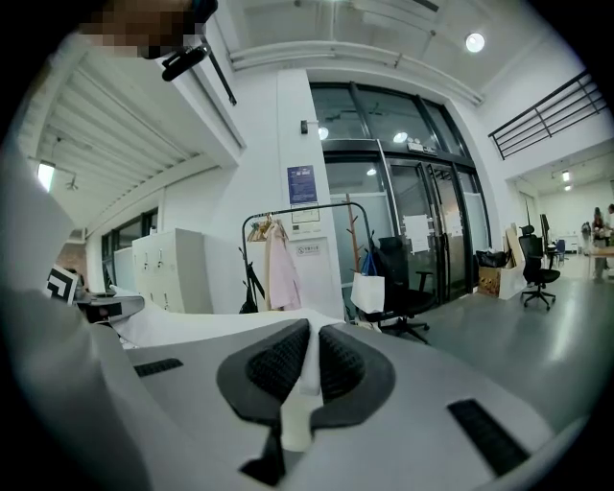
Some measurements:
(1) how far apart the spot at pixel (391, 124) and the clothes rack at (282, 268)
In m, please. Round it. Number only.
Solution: 3.4
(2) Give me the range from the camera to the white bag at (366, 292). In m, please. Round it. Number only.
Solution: 1.0
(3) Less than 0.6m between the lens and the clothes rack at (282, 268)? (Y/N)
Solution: N
